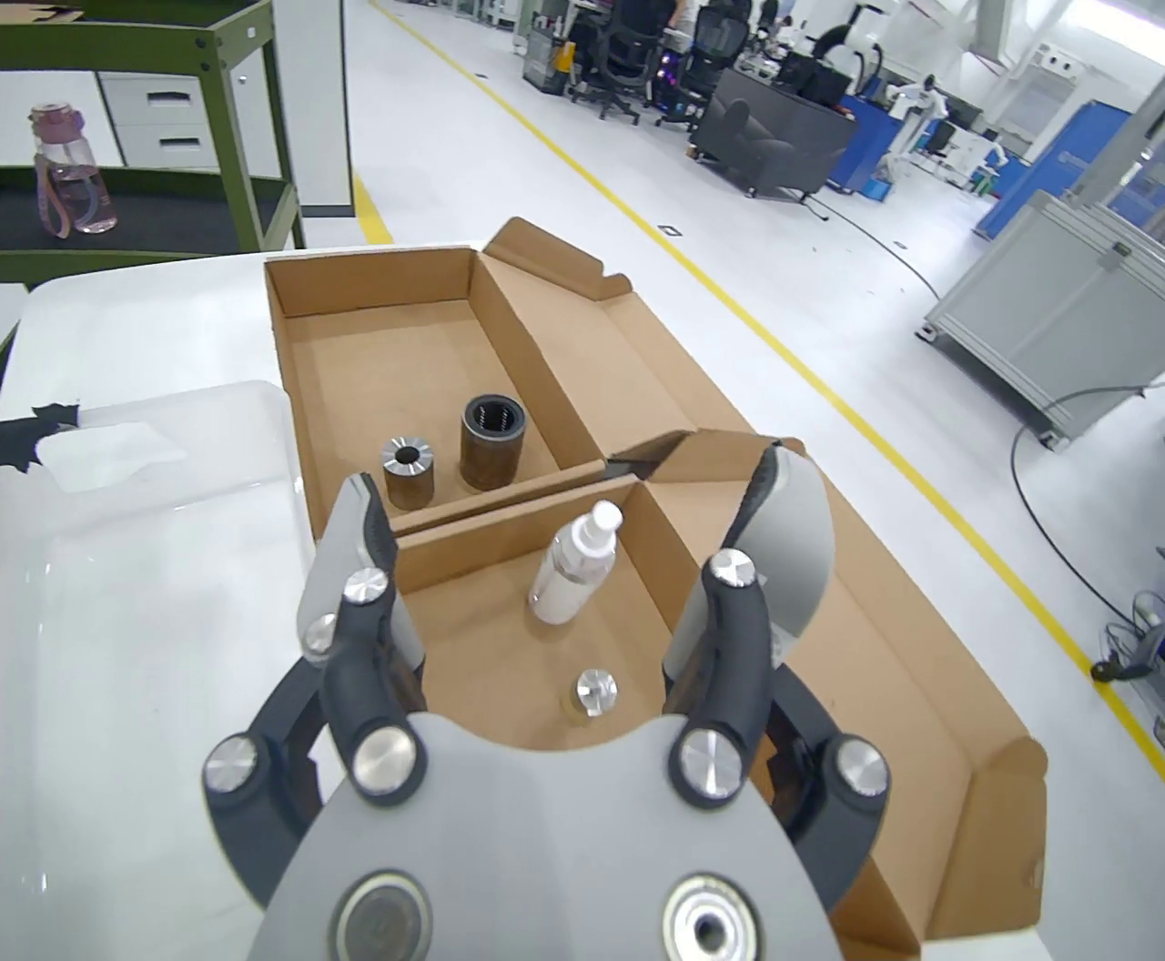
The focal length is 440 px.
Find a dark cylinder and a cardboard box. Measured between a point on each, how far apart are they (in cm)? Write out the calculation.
Dark cylinder: at (491, 421), depth ≈ 36.8 cm
Cardboard box: at (386, 341), depth ≈ 46.7 cm
Difference in the image plane ≈ 16.3 cm
Depth difference = 46.7 - 36.8 = 9.9 cm
Distance = sqrt(difference in the image plane^2 + depth difference^2) = sqrt(16.3^2 + 9.9^2) = 19.1 cm
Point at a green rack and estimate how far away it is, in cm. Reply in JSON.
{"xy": [171, 215], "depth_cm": 81.3}
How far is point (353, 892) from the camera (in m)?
0.045
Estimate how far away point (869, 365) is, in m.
1.989
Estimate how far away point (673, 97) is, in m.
3.719
